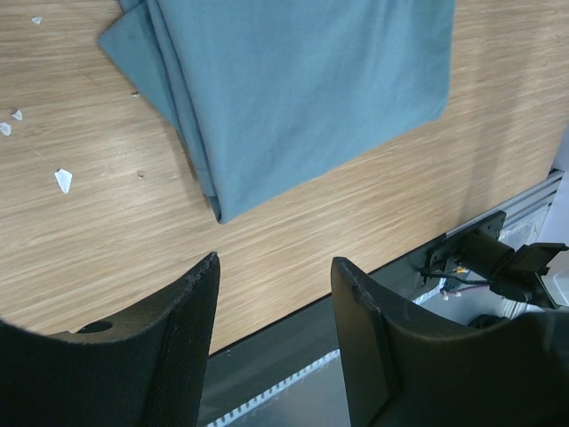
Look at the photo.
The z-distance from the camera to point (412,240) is 48.9 centimetres.
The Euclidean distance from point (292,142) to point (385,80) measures 10.1 centimetres.
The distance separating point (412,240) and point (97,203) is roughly 39.8 centimetres.
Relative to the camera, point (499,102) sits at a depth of 45.7 centimetres.
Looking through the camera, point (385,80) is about 29.3 centimetres away.
